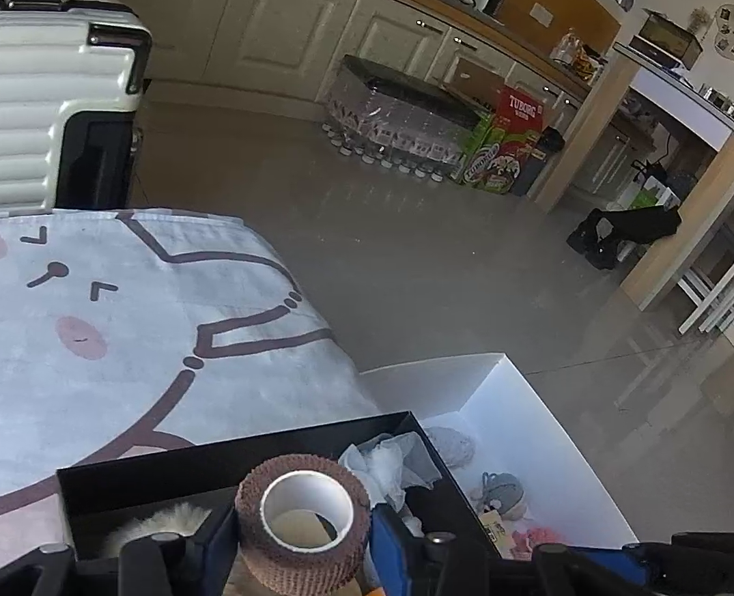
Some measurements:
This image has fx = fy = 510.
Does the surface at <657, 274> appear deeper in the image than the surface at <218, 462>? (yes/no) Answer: yes
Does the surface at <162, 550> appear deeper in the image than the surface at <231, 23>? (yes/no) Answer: no
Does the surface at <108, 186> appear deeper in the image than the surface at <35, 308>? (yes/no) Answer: yes
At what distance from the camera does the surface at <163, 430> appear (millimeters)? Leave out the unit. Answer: 288
